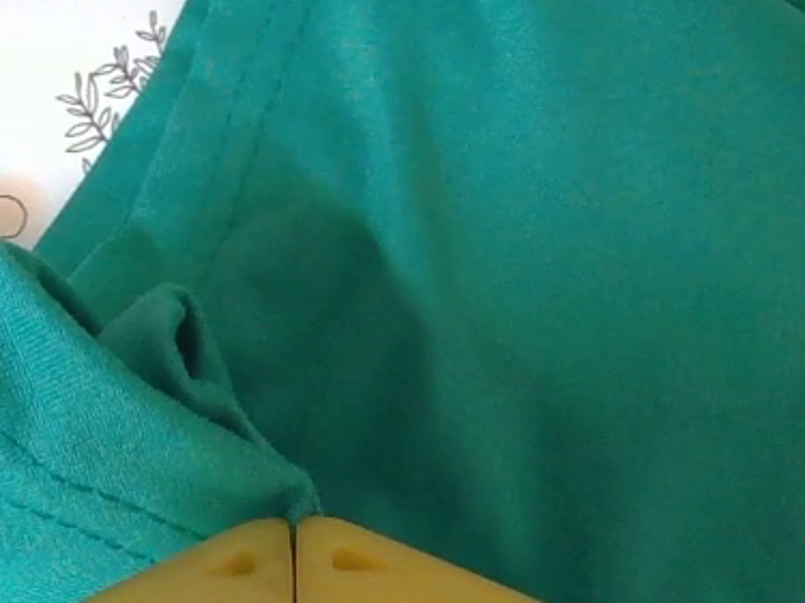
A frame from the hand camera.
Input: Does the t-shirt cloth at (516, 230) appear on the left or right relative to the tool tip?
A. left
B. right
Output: B.
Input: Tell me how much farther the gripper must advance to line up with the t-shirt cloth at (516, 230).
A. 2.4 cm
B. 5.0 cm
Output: B.
